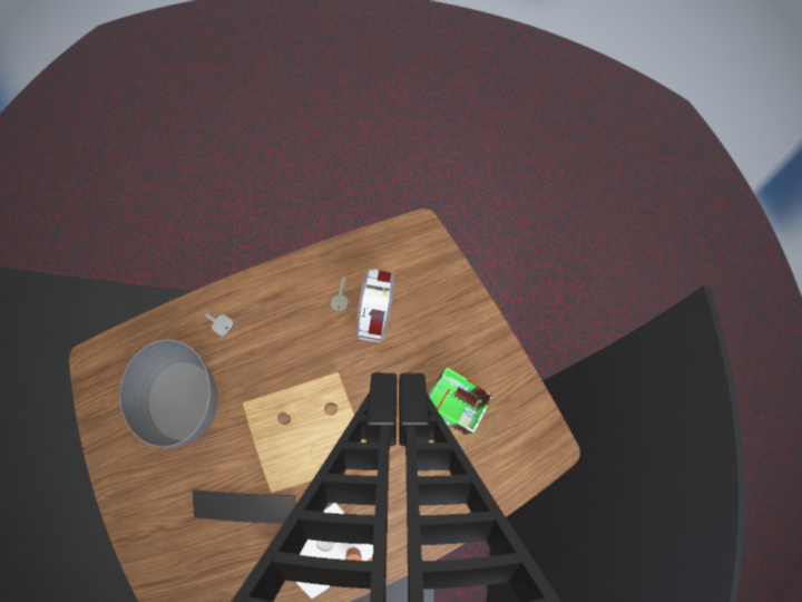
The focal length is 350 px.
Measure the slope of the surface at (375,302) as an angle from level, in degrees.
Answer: 21°
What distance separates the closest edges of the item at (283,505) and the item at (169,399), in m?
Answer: 0.06 m
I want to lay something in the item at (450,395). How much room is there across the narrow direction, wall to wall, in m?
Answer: 0.05 m
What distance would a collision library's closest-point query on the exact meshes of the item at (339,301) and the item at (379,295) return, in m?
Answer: 0.02 m
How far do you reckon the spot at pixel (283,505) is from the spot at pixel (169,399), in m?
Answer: 0.19 m
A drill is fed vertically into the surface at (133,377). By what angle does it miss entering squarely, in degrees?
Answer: 83°
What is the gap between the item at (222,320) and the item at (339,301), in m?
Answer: 0.13 m
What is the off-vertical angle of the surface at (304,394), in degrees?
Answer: 90°
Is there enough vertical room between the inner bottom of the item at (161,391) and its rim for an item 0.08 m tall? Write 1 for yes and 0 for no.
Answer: 0
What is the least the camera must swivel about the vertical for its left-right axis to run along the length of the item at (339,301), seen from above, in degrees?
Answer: 85°
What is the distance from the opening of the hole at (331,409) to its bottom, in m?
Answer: 0.02 m
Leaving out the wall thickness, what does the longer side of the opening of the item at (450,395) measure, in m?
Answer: 0.06 m
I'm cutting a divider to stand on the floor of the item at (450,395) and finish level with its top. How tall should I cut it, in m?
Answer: 0.03 m
